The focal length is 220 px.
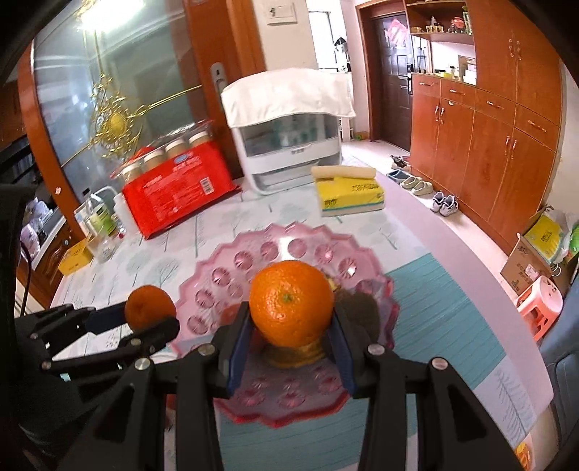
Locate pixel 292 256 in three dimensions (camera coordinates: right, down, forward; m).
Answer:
(0.004, 0.011, 0.338)

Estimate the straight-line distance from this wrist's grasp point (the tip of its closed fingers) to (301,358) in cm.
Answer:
12.5

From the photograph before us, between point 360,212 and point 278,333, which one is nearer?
point 278,333

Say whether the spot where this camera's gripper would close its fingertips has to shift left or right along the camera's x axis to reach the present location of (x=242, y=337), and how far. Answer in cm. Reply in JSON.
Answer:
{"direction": "left", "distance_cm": 2.1}

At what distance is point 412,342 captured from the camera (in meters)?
0.238

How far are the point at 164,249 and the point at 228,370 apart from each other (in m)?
0.489

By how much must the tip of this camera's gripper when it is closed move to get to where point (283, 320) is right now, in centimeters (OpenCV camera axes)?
(-0.4, -0.5, -3.5)

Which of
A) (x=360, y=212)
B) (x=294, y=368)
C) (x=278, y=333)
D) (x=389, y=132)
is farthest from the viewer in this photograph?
(x=389, y=132)

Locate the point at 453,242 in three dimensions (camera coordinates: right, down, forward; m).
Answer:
(0.314, -0.012, 0.340)

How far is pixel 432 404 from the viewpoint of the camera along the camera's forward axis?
0.151ft

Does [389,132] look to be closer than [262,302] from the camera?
No

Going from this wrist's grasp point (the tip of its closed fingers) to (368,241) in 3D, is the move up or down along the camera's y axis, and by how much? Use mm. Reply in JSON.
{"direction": "up", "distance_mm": 51}

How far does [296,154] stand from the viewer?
47.7 centimetres

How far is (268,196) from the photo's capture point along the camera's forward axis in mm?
546

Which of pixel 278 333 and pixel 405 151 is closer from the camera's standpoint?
pixel 278 333

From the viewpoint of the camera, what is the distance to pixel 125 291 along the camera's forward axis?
0.386 m

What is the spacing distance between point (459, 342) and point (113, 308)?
0.388 m

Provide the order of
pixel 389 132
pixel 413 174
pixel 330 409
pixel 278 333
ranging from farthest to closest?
pixel 389 132
pixel 413 174
pixel 330 409
pixel 278 333

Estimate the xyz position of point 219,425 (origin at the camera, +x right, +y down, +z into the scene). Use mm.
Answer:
(-88, 217, 198)

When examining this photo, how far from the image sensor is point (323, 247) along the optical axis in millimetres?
320

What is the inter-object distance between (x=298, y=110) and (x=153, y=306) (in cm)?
43.2

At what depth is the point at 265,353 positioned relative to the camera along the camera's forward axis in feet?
0.806

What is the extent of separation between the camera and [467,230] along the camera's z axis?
128.6cm

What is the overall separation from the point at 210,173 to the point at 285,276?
508mm

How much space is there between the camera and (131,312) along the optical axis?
0.129 metres

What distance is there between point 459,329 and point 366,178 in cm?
34.1

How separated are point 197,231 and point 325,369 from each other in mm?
416
